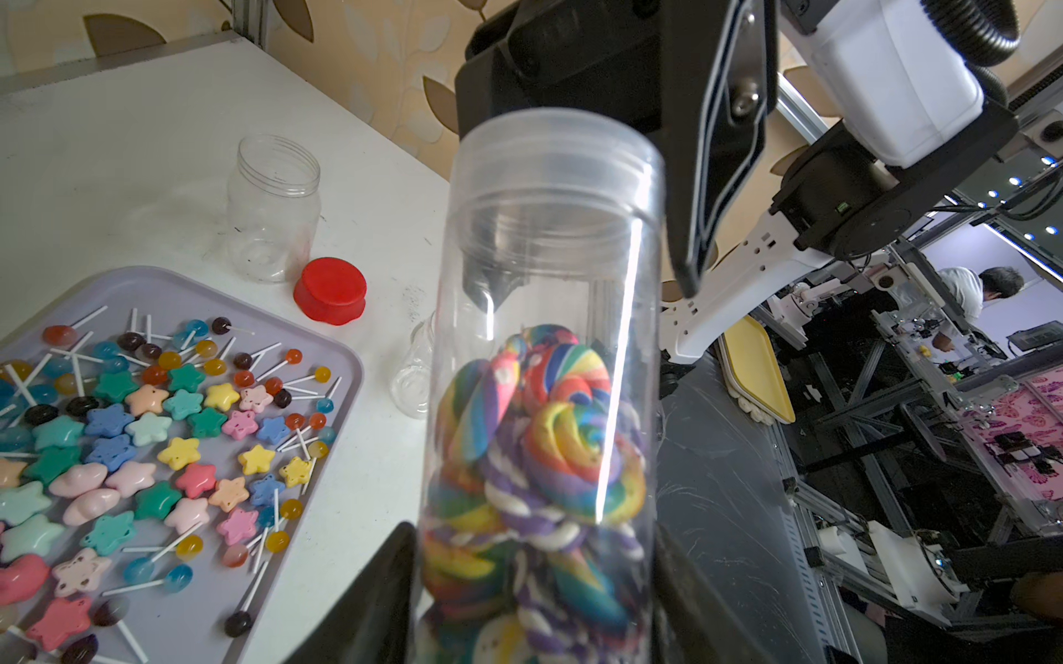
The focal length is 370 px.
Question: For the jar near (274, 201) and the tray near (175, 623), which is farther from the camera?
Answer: The jar

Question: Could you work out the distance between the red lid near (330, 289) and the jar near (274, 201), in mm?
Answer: 100 millimetres

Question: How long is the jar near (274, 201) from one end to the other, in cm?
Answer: 13.5 centimetres

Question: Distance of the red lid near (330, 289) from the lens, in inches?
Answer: 15.9 inches

